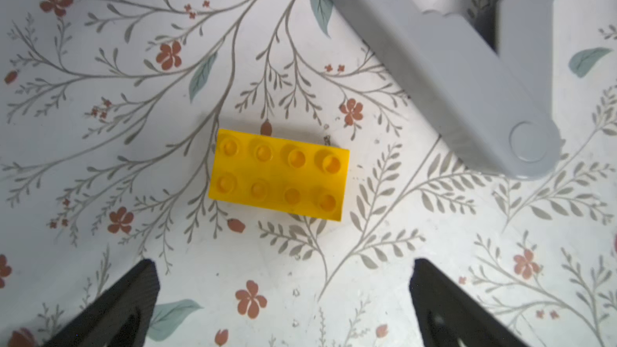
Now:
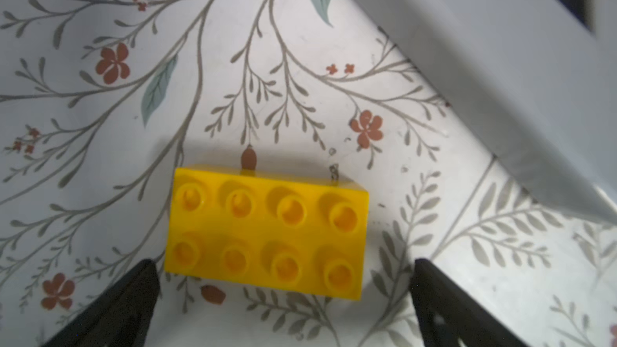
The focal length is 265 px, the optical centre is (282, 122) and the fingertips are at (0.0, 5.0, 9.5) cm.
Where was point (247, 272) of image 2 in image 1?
[265, 199]
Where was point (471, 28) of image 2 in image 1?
[418, 44]
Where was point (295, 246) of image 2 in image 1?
[299, 182]
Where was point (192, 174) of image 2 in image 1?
[230, 133]
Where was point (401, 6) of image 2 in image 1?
[376, 27]
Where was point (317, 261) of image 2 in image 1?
[313, 194]
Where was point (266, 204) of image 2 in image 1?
[280, 154]
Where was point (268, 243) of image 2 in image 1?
[281, 180]
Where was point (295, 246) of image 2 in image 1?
[298, 182]
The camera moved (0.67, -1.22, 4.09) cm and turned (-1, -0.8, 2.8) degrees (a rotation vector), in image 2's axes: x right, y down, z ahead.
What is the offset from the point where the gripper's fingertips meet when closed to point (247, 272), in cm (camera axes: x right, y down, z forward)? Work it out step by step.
In image 1: (265, 199)
Lens distortion: small
Corrected for the turn = (265, 199) rotated by (1, 0.8, -2.8) degrees = (272, 195)
Disparity in y = 195 - 272 = -77 px
Pixels from centre = 195 - 122 = 73 px
Depth = (focal length * move down - pixels from centre * move ahead) / disparity = (265 * (-1.22) - 73 * 4.09) / (-77) = (-323.3 - 298.57) / (-77) = -621.87 / (-77) = 8.1 cm
Right of the camera ~ -1.1 cm
Down from the camera ~ 4.3 cm
From the fingertips = (right, down, depth) - fingertips = (-1.1, 4.3, 8.1) - (0.0, 5.0, 9.5) = (-1.1, -0.7, -1.4) cm
If I closed now, would that point be between the fingertips? maybe
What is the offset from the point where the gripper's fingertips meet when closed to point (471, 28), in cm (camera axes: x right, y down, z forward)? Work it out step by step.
In image 1: (418, 44)
Lens distortion: small
Corrected for the turn = (418, 44) rotated by (1, 0.8, -2.8) degrees = (419, 32)
Disparity in x = 419 - 471 = -52 px
Pixels from centre = 419 - 282 = 137 px
Depth = (focal length * move right - pixels from centre * move ahead) / disparity = (265 * 0.67 - 137 * 4.09) / (-52) = (177.55 - 560.33) / (-52) = -382.78 / (-52) = 7.4 cm
Right of the camera = (x - centre x) * depth / focal length = (471 - 282) * 7.4 / 265 = 5.3 cm
Down from the camera = (y - centre y) * depth / focal length = (28 - 122) * 7.4 / 265 = -2.6 cm
From the fingertips = (right, down, depth) - fingertips = (5.3, -2.6, 7.4) - (0.0, 5.0, 9.5) = (5.3, -7.6, -2.1) cm
If I closed now, would that point be between the fingertips? no
